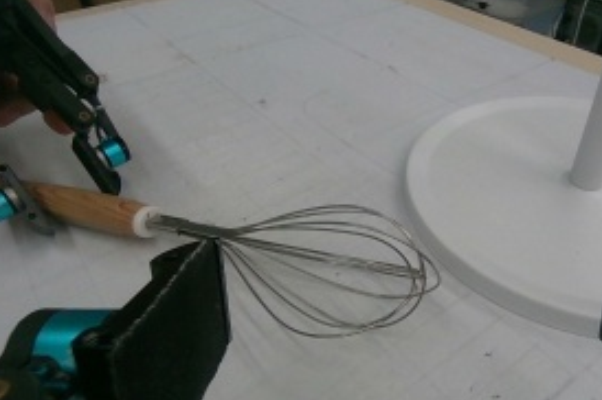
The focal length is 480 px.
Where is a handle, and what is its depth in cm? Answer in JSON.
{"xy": [117, 216], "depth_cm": 24.8}
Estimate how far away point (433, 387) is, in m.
0.191
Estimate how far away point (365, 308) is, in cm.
22.1
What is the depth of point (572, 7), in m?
1.491
